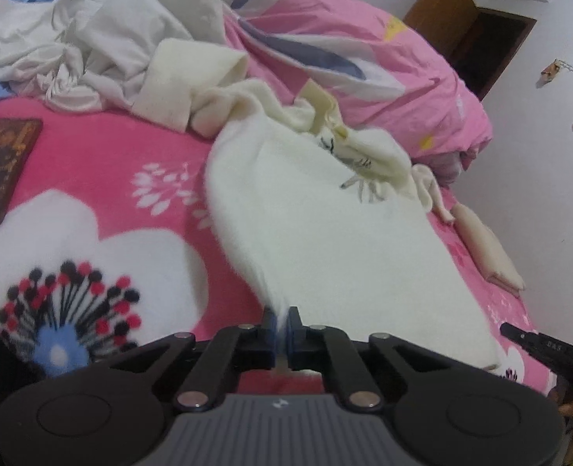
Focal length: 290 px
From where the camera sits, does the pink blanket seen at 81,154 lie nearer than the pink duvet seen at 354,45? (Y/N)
Y
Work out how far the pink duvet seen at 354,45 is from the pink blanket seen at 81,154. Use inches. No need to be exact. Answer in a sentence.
The 3D distance between the pink duvet seen at 354,45 and the pink blanket seen at 81,154 comes to 20 inches.
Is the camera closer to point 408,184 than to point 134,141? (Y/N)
N
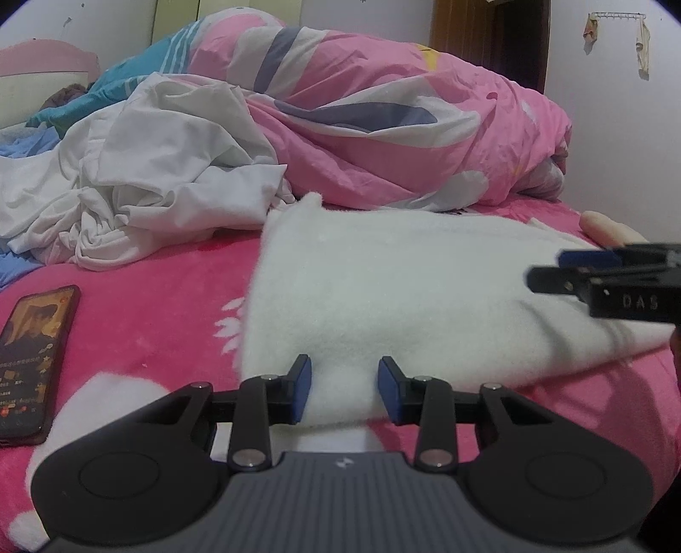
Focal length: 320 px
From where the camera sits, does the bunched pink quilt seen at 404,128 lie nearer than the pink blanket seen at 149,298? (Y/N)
N
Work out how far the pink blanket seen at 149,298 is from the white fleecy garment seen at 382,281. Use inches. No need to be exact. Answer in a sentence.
The 3D distance between the pink blanket seen at 149,298 and the white fleecy garment seen at 382,281 comes to 7 inches.
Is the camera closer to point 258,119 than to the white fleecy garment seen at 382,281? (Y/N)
N
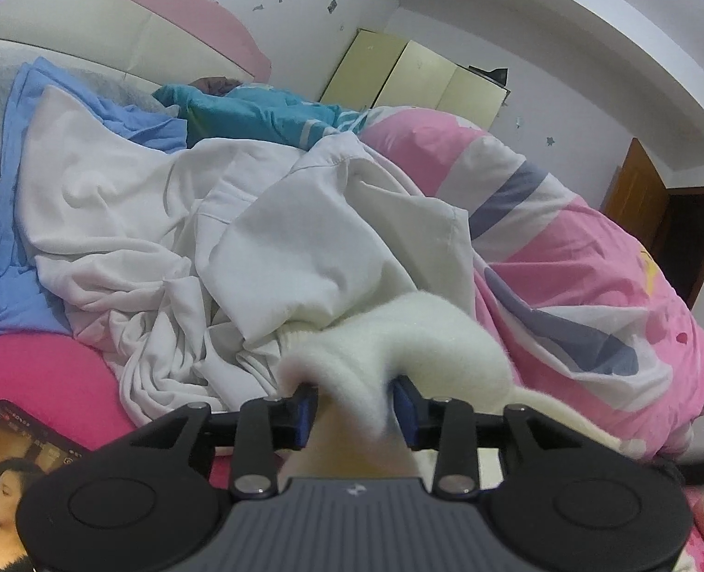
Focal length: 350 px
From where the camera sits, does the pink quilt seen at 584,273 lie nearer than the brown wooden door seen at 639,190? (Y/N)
Y
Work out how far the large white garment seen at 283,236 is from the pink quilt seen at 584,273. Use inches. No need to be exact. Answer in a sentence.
The 3D distance between the large white garment seen at 283,236 and the pink quilt seen at 584,273 comes to 13 inches.
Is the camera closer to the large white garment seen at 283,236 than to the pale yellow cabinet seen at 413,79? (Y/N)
Y
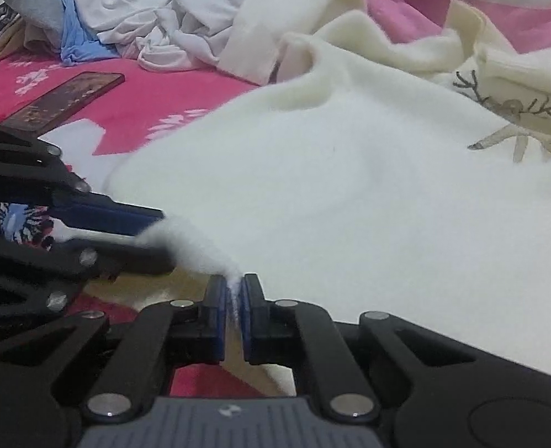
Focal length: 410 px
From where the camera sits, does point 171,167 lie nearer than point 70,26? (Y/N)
Y
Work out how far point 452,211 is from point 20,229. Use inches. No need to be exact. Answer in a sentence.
The 3D distance between point 452,211 and point 20,229 comes to 12 inches.
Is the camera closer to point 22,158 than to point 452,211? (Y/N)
Y
